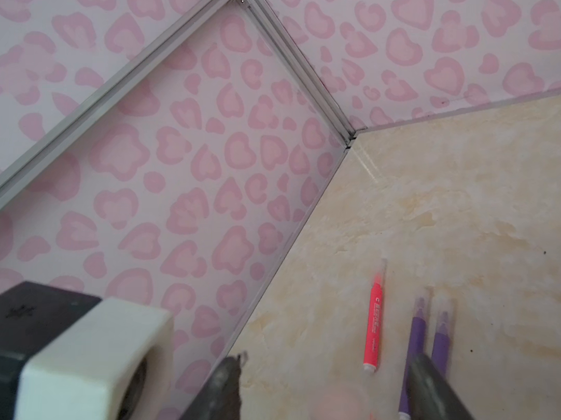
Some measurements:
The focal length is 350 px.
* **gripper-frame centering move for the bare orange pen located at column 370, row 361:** 6.0 centimetres to the right, then 26.8 centimetres down
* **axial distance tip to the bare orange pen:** 20.4 centimetres
